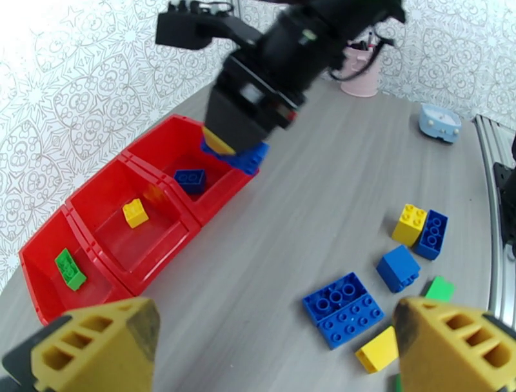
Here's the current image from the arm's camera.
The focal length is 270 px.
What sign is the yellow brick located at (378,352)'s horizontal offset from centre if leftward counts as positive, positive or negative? negative
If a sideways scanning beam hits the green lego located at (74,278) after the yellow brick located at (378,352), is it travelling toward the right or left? left
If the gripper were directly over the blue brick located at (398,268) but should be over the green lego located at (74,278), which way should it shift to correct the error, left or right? left
